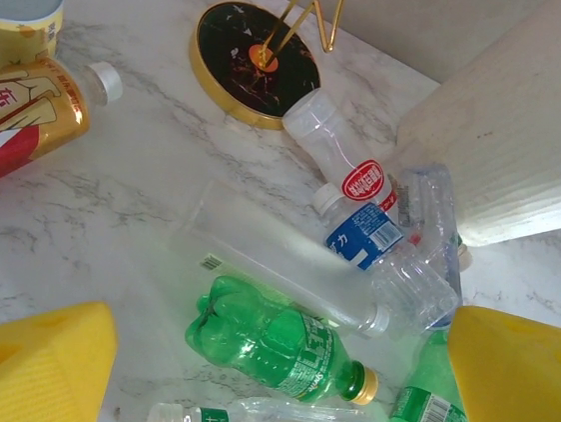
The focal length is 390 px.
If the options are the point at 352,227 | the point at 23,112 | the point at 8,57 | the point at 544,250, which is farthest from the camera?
the point at 544,250

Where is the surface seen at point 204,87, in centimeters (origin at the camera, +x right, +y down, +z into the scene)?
(-7.7, -12.4, 39.0)

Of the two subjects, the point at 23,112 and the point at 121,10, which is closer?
the point at 23,112

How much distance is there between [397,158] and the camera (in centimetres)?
49.7

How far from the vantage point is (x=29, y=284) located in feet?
0.86

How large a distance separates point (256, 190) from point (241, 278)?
0.11 m

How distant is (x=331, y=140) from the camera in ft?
1.25

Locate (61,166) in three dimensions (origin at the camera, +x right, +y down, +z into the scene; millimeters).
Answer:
(-169, -34, 297)

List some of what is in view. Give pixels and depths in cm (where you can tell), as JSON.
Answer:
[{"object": "copper-brown bottle", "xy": [20, 119], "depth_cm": 24.2}, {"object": "long clear bottle", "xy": [280, 264]}, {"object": "green bottle", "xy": [280, 339], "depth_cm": 27.9}]

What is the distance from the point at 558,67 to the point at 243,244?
31.9cm

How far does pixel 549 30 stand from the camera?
0.35 metres

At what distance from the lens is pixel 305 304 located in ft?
1.02

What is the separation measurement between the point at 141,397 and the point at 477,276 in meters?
0.44

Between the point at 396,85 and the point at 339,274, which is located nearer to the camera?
the point at 339,274

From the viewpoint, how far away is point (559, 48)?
0.34m

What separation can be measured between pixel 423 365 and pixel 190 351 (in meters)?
0.22

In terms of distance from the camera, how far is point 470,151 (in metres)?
0.42

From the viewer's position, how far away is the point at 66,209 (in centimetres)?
28.8
